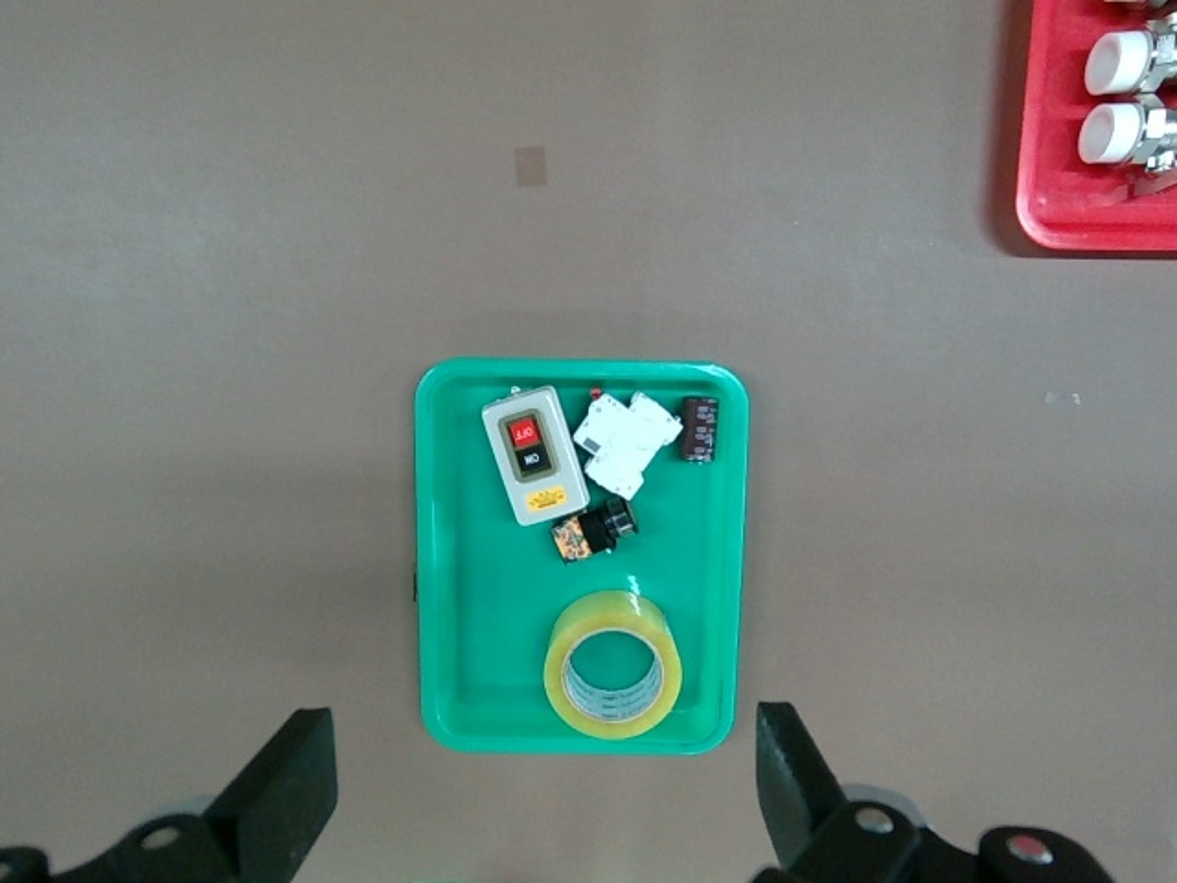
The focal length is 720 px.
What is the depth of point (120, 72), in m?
0.54
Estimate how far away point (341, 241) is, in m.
0.56
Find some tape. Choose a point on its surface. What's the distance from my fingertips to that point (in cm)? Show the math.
Where the fingertips would meet: pixel (549, 719), depth ≈ 16.4 cm
Tape: pixel (602, 712), depth ≈ 58.9 cm
Ahead = object depth - fingertip depth = 58.9 - 16.4 = 42.5 cm
Right of the fingertips ≈ 1.7 cm
Down from the fingertips ≈ 15.5 cm
Straight-line distance = √(ahead² + right² + down²) = √(42.5² + 1.7² + 15.5²) = 45.3 cm
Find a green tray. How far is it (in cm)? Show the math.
Location: (497, 584)
Opposite edges: (576, 751), (583, 361)
Apparent size = √((583 - 576)² + (751 - 361)²) = 390 px
Actual size ≈ 33.1 cm
Depth = focal length × actual size / apparent size = 720 × 33.1 / 390 = 61.1 cm
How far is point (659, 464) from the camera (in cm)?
58.7
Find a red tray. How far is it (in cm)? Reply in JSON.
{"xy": [1076, 206], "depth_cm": 55.5}
